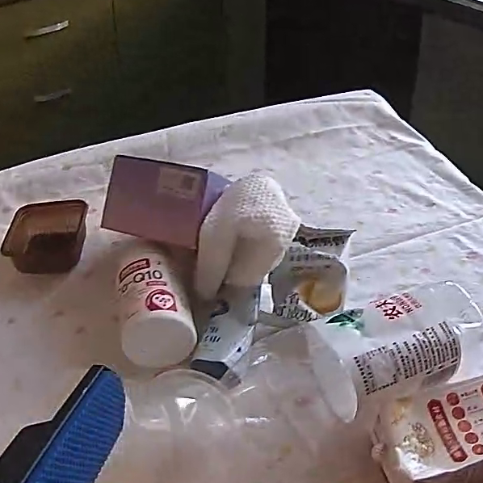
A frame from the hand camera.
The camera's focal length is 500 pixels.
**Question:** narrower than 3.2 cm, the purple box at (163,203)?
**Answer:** no

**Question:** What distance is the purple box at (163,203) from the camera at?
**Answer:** roughly 323 mm

